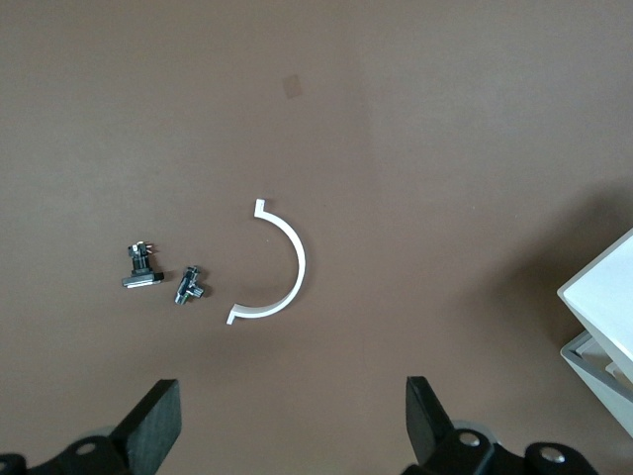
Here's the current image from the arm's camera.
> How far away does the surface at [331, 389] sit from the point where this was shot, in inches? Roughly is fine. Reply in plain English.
The surface at [331, 389] sits about 24 inches away.
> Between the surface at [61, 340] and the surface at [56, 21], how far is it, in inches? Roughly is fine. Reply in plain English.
Best guess: 19 inches.
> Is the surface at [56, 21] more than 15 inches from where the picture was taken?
yes
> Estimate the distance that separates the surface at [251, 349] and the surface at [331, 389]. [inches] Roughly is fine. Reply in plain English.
They're about 6 inches apart.
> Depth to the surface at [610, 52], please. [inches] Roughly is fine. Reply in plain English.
Its depth is about 20 inches.
